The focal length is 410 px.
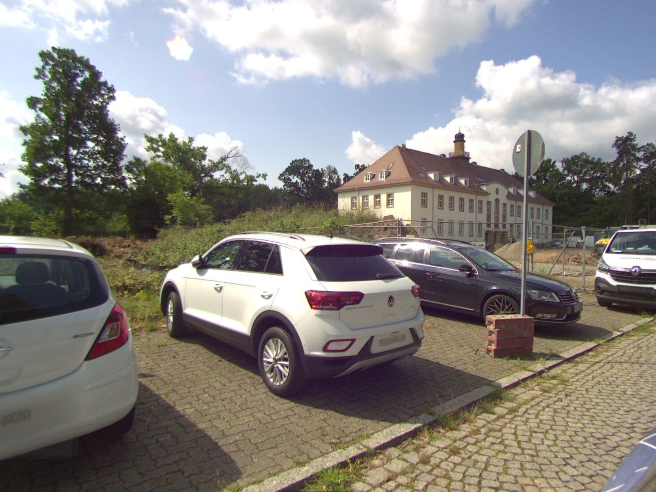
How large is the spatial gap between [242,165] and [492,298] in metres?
58.5

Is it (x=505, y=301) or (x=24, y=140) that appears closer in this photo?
(x=505, y=301)

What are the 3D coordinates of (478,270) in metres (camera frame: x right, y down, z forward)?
(2.75, 0.43, 7.48)

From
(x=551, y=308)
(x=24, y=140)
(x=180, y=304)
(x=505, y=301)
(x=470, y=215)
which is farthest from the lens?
(x=470, y=215)

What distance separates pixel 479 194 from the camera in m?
70.4

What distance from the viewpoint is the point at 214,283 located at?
4996mm

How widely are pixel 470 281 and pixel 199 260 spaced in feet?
15.8

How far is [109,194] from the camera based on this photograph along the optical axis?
1907 inches

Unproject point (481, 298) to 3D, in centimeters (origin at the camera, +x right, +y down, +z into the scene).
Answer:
(272, 90, 720)

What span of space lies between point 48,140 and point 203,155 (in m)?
27.3

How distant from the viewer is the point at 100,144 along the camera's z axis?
46.7 metres

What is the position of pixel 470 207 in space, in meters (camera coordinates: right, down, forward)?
(24.17, -6.28, 68.90)

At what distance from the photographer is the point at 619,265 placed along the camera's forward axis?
370 inches

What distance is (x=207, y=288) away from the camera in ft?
16.8

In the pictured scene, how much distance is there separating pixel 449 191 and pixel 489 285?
60478 mm

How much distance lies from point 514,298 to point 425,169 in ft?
201

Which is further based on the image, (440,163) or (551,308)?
(440,163)

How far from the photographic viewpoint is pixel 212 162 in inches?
2703

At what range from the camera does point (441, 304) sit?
7839 mm

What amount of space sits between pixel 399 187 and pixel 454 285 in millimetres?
54077

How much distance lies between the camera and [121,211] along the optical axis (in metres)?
49.7

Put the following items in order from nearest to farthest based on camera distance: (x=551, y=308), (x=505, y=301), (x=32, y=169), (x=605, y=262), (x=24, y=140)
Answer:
(x=551, y=308), (x=505, y=301), (x=605, y=262), (x=32, y=169), (x=24, y=140)

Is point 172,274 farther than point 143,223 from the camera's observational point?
No
